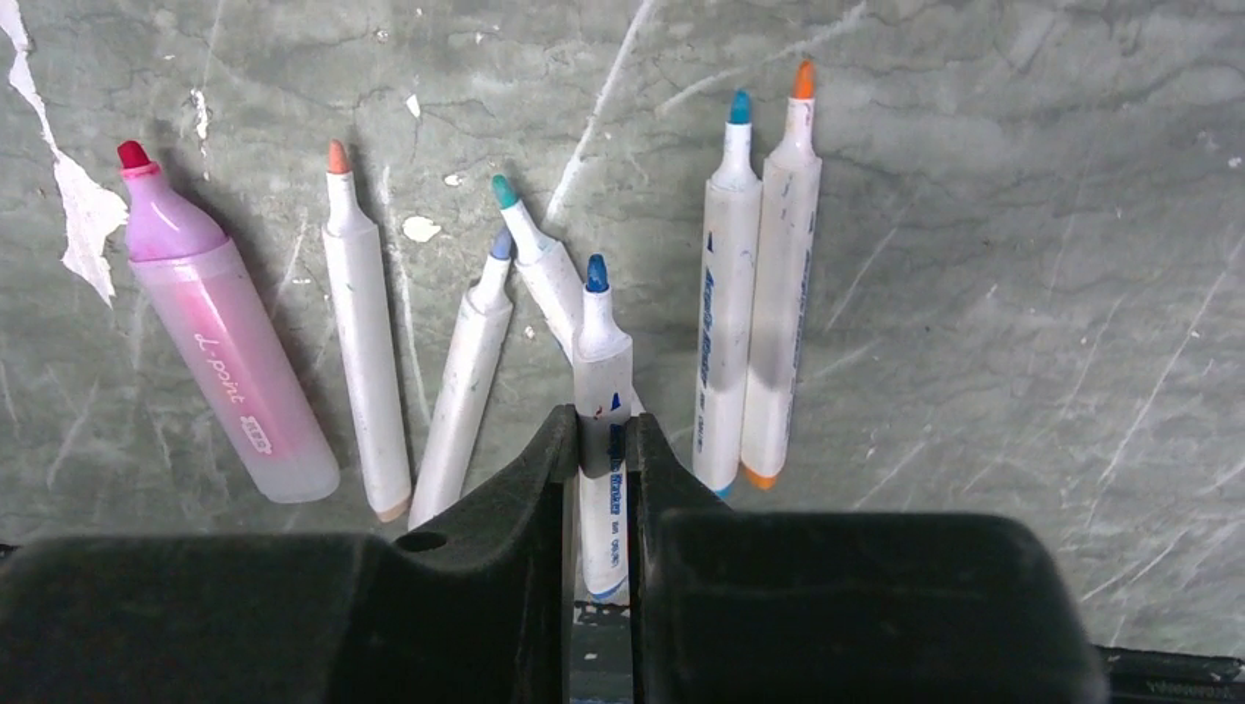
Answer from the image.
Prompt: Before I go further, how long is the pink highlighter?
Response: around 10.2 cm

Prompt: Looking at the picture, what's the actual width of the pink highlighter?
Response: around 2.3 cm

